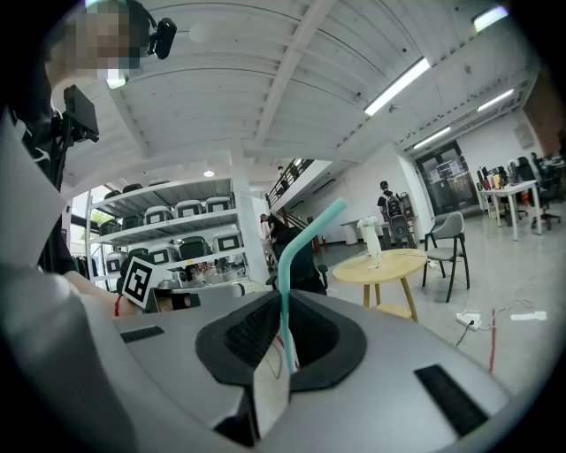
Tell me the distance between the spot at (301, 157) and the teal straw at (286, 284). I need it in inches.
124.7 inches
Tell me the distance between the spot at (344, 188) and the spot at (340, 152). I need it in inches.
71.9 inches
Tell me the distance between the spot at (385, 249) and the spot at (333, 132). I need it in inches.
130.9 inches
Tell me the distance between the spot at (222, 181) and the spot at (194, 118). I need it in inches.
45.7 inches
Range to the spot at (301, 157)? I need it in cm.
282.0 centimetres
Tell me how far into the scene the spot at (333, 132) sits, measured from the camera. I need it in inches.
98.6 inches
